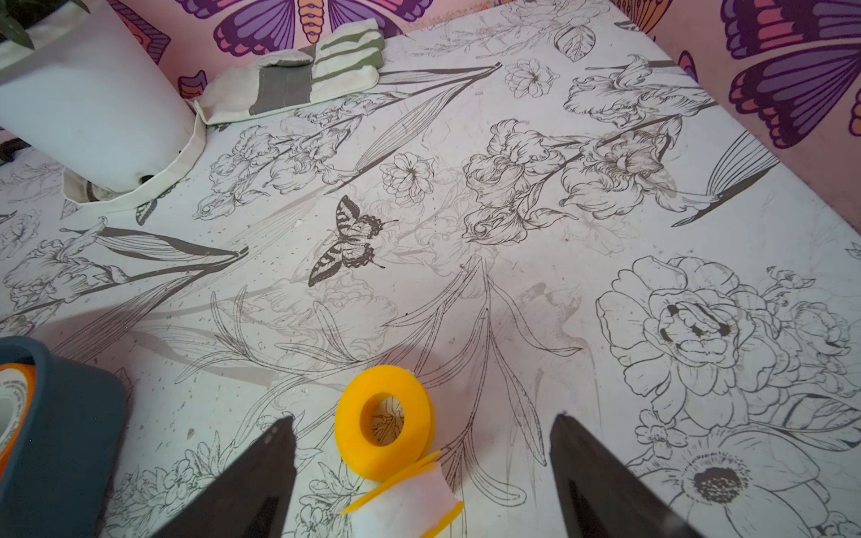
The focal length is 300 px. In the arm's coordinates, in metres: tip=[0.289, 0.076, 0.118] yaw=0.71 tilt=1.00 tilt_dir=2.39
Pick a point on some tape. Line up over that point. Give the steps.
Tape: at (410, 507)
Spot straight below the gripper: (452, 446)
Offset right in the picture ≈ -0.016 m
Offset up in the picture ≈ -0.025 m
Picture right, in the arm's axes = (cos(yaw), sin(yaw)) = (cos(0.71), sin(0.71)) = (0.758, 0.652)
Picture up, in the arm's axes = (-sin(yaw), cos(yaw)) = (-0.652, 0.758)
Move = offset right × picture right + offset up × picture up = -0.016 × (0.758, 0.652) + (-0.025) × (-0.652, 0.758) = (0.004, -0.029) m
New position = tip + move = (0.289, 0.076) + (0.004, -0.029) = (0.293, 0.047) m
Length of the move = √(0.004² + (-0.029)²) = 0.029 m
Lined up before moving (within 0.02 m)? 0.029 ≥ 0.02, so no
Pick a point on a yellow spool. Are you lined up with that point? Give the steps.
Yellow spool: at (375, 462)
Spot straight below the gripper: (452, 446)
Offset right in the picture ≈ -0.043 m
Offset up in the picture ≈ -0.008 m
Picture right, in the arm's axes = (cos(yaw), sin(yaw)) = (cos(0.71), sin(0.71)) = (0.758, 0.652)
Picture up, in the arm's axes = (-sin(yaw), cos(yaw)) = (-0.652, 0.758)
Move = offset right × picture right + offset up × picture up = -0.043 × (0.758, 0.652) + (-0.008) × (-0.652, 0.758) = (-0.027, -0.034) m
New position = tip + move = (0.289, 0.076) + (-0.027, -0.034) = (0.262, 0.042) m
Length of the move = √((-0.027)² + (-0.034)²) = 0.043 m
Lined up (within 0.02 m)? 0.043 ≥ 0.02, so no
